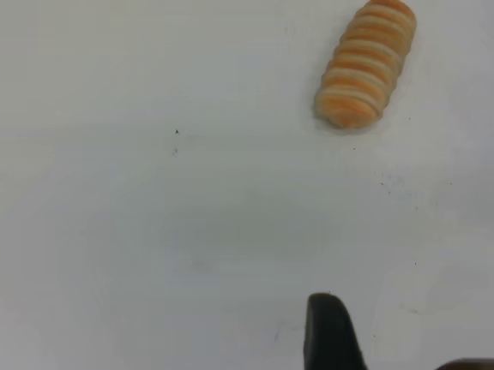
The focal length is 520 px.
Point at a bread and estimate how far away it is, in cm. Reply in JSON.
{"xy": [364, 64], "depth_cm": 44.8}
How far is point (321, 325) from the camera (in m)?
0.11
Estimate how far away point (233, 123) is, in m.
0.49
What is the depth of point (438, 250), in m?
0.42
